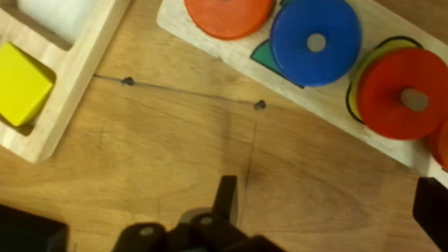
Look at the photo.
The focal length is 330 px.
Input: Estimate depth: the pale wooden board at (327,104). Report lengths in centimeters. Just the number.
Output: 16.0
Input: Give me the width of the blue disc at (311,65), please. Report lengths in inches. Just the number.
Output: 1.5
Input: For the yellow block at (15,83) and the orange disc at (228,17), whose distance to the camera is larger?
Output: yellow block
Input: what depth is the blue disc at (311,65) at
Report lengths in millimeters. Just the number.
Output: 141
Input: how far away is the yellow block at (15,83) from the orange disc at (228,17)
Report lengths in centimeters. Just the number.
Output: 11.2
